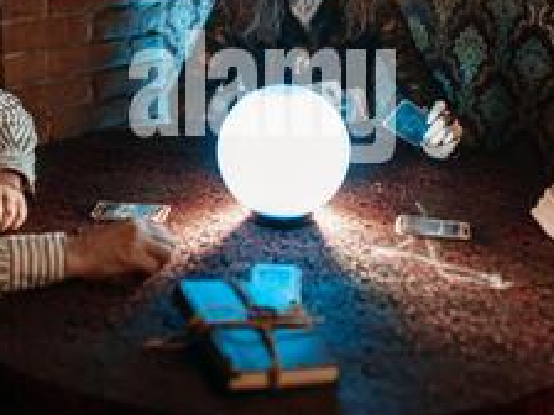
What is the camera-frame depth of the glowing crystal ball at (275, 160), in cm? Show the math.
Edge pixels: (215, 152), (351, 152)
Physical span across the line of sight ≈ 25.2 cm
Apparent span = 351 - 215 = 136 px
Focal length ≈ 990 px
Distance = focal length × physical span / apparent span = 990 × 25.2 / 136 = 183.4 cm
